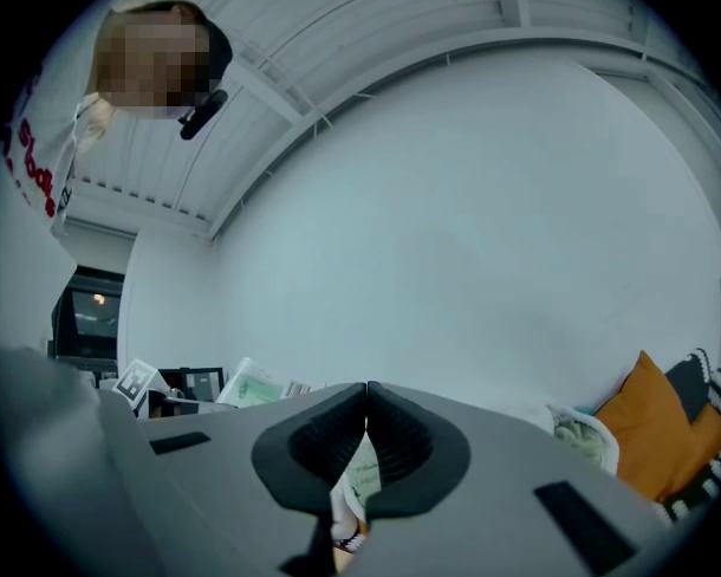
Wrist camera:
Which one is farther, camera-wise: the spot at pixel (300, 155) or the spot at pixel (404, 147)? spot at pixel (300, 155)
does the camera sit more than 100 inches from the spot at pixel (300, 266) No
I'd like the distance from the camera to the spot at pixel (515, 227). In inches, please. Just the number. 21.3
